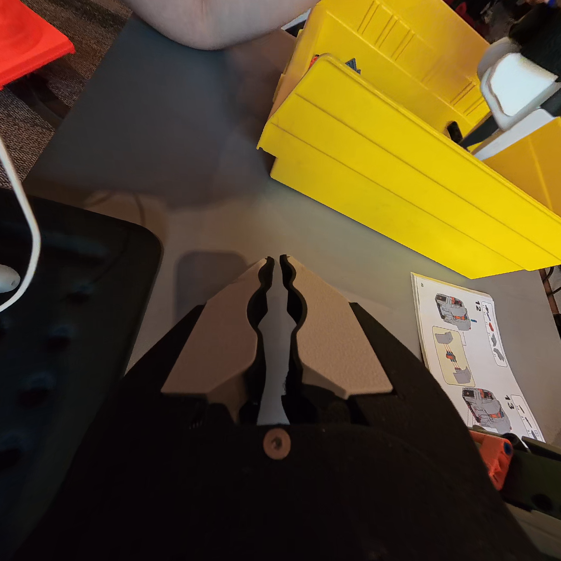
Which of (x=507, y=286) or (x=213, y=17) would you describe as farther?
(x=507, y=286)

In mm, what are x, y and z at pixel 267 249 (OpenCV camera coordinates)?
(-10, -25, 189)

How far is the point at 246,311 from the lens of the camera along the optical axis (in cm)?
9.2

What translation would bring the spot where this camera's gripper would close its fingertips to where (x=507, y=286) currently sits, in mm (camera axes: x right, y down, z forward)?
(300, 21, 156)

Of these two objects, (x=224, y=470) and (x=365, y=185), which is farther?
(x=365, y=185)

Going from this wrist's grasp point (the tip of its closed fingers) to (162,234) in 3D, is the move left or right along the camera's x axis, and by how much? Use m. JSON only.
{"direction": "left", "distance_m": 0.079}

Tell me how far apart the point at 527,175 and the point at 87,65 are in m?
1.47

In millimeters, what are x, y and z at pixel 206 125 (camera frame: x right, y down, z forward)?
(-64, -134, 204)

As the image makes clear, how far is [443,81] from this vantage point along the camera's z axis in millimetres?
272

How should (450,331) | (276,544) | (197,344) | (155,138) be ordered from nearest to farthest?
(276,544), (197,344), (155,138), (450,331)

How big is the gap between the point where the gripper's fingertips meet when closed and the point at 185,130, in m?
0.14

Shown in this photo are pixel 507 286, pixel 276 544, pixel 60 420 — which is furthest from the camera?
pixel 507 286

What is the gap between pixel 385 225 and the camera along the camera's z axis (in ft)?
0.75

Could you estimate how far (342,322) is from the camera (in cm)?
8.7

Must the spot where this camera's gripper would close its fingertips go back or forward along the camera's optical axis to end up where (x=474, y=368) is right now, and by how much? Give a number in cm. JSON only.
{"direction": "forward", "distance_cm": 7.8}

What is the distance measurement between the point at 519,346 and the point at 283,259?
0.33 meters

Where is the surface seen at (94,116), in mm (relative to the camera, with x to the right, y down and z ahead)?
(-133, -117, 168)

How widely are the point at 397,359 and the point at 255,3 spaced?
0.883ft

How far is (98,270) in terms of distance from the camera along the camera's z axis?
12.3 centimetres

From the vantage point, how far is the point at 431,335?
0.743 feet

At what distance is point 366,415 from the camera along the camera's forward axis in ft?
0.19

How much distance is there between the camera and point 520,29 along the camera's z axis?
0.18 m

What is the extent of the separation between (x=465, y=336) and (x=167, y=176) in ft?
1.04

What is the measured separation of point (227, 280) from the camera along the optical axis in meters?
0.17

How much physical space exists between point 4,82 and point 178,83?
1.05 metres

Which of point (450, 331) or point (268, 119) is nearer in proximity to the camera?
point (268, 119)

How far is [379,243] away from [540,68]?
156mm
